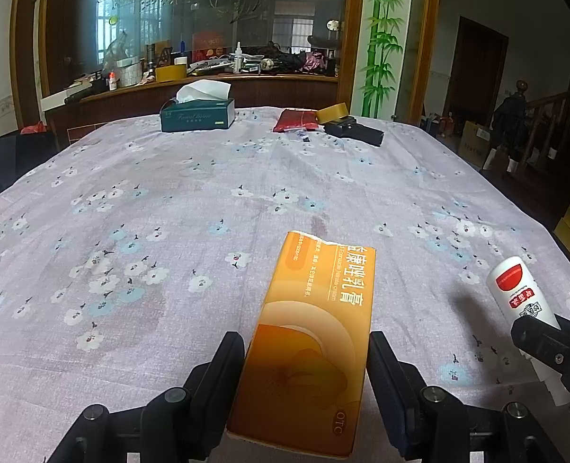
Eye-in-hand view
Prompt: Which of the bottle near x=520, y=294 and the flowered tablecloth near x=141, y=214 is at the greater distance from the camera?
Response: The flowered tablecloth.

Prompt: Please verify whether the lens is less than 0.3m from point x=87, y=352.
Response: Yes.

Prompt: Under 0.3m from the camera, the green tissue box near x=198, y=114?
Response: No.

